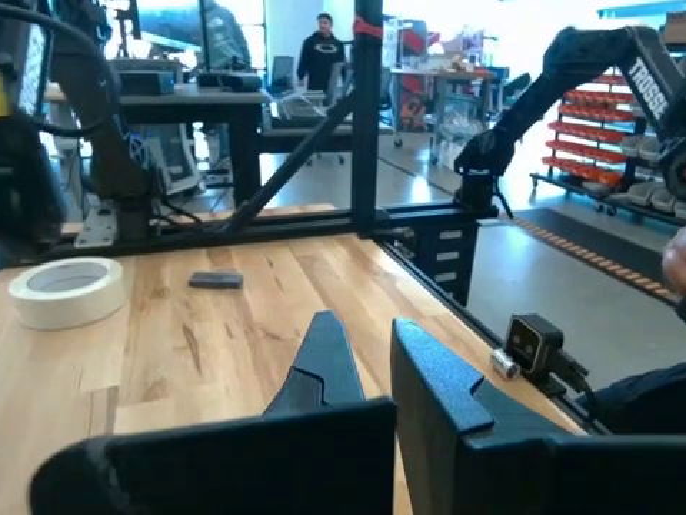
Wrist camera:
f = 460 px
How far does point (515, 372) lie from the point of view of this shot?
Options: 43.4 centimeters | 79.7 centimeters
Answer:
43.4 centimeters
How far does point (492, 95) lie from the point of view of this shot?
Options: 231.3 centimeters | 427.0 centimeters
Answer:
427.0 centimeters
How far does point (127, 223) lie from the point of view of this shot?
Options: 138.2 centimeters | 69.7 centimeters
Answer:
69.7 centimeters
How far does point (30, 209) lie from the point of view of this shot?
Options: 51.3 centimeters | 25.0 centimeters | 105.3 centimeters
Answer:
25.0 centimeters
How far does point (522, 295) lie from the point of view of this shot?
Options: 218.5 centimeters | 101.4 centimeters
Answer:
218.5 centimeters
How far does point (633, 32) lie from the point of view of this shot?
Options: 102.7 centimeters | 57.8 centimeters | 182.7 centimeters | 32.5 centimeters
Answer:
57.8 centimeters
